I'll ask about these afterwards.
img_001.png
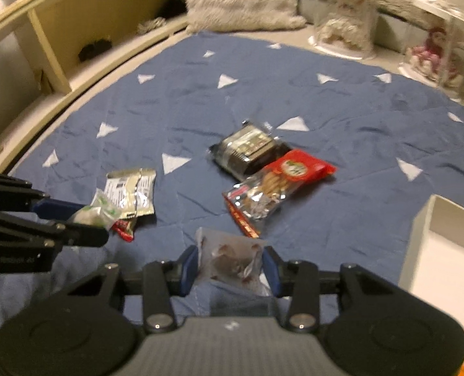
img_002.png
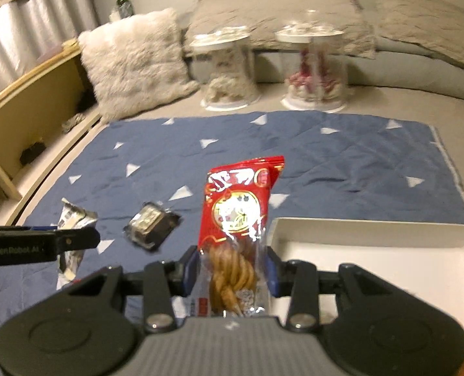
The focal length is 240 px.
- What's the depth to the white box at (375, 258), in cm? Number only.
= 27.7
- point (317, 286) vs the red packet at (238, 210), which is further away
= red packet at (238, 210)
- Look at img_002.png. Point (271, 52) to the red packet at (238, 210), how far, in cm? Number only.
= 78.0
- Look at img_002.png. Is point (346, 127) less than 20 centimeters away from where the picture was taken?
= no
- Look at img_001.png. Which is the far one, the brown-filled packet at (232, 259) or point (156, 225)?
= point (156, 225)
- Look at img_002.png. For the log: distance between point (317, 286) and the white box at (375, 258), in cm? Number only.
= 27.0
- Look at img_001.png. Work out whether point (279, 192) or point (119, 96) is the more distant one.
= point (119, 96)
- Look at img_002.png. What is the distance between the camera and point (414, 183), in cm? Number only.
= 35.0
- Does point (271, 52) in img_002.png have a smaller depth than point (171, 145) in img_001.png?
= no
